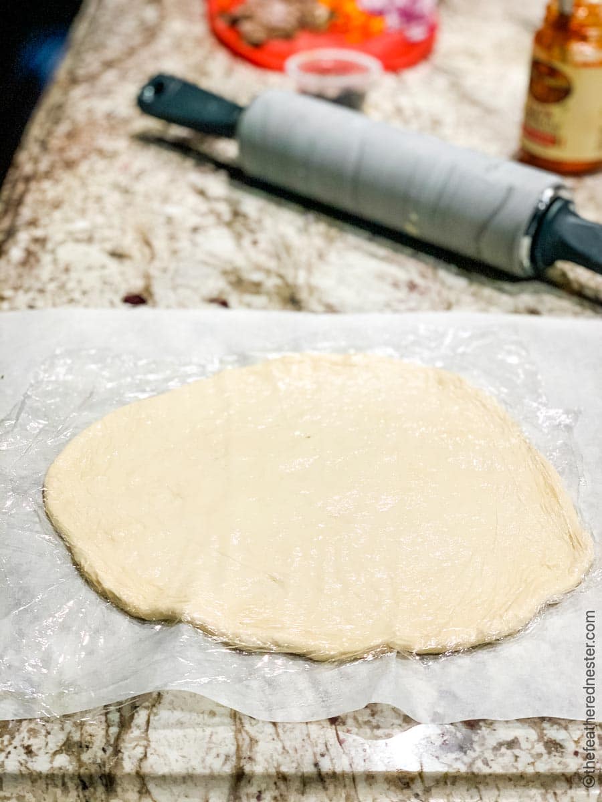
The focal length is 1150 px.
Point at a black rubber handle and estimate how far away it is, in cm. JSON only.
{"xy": [188, 105], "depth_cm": 87.1}
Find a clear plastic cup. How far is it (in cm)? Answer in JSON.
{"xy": [334, 73], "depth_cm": 95.5}
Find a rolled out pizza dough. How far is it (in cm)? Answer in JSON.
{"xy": [321, 510], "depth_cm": 64.7}
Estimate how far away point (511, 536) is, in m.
0.638
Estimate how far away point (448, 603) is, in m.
0.614
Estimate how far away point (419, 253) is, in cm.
82.6
